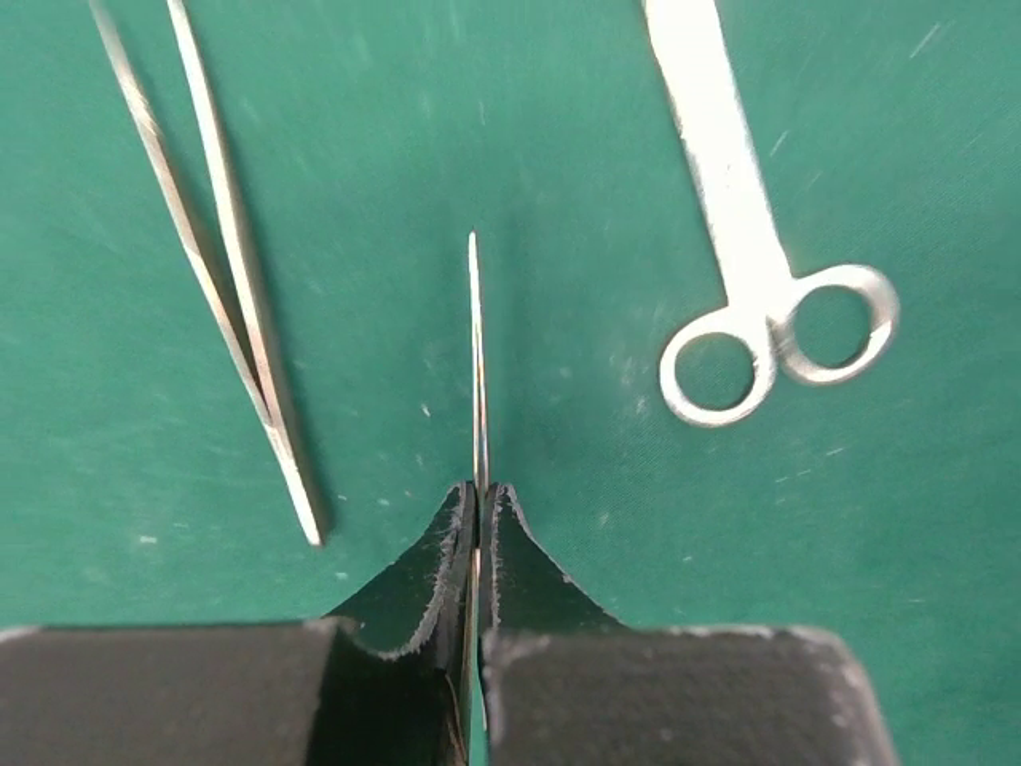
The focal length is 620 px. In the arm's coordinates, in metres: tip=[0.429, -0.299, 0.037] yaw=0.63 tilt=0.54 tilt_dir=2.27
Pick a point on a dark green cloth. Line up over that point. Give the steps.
Dark green cloth: at (394, 126)
Where the gripper would land: (490, 467)
Gap right in the picture ≈ -0.021 m
Gap up in the picture ≈ 0.082 m
Picture right, in the arm's axes = (cos(yaw), sin(yaw)) = (cos(0.63), sin(0.63)) = (0.808, 0.589)
Picture up, in the arm's axes = (-sin(yaw), cos(yaw)) = (-0.589, 0.808)
Move = gap right × picture right + gap up × picture up = -0.021 × (0.808, 0.589) + 0.082 × (-0.589, 0.808) = (-0.065, 0.054) m
Goal = tip + move = (0.429, -0.299) + (-0.065, 0.054) = (0.364, -0.245) m
Length of the move = √((-0.065)² + 0.054²) = 0.085 m
Lined up already (within 0.02 m)? 0.085 ≥ 0.02, so no
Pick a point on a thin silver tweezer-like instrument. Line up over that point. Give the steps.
Thin silver tweezer-like instrument: at (240, 307)
Where the gripper would land: (490, 467)
Gap right in the picture ≈ -0.060 m
Gap up in the picture ≈ 0.041 m
Picture right, in the arm's axes = (cos(yaw), sin(yaw)) = (cos(0.63), sin(0.63)) = (0.808, 0.589)
Picture up, in the arm's axes = (-sin(yaw), cos(yaw)) = (-0.589, 0.808)
Move = gap right × picture right + gap up × picture up = -0.060 × (0.808, 0.589) + 0.041 × (-0.589, 0.808) = (-0.073, -0.002) m
Goal = tip + move = (0.429, -0.299) + (-0.073, -0.002) = (0.356, -0.301) m
Length of the move = √((-0.073)² + (-0.002)²) = 0.073 m
Lined up already (within 0.02 m)? 0.073 ≥ 0.02, so no
